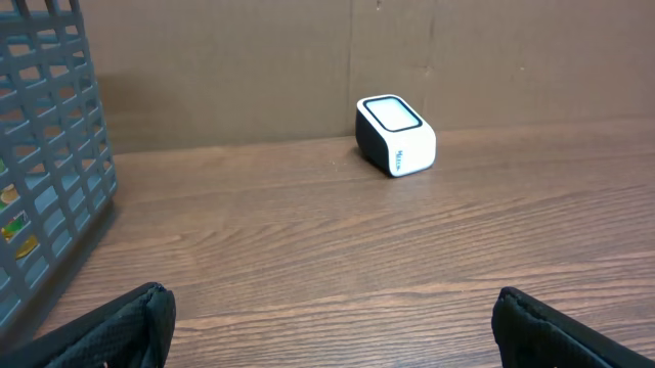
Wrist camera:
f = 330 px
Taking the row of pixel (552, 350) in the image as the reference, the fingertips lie above it.
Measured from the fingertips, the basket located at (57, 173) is 31 centimetres away.
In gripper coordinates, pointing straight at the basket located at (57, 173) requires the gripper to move down.
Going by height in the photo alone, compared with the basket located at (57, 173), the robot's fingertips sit lower.
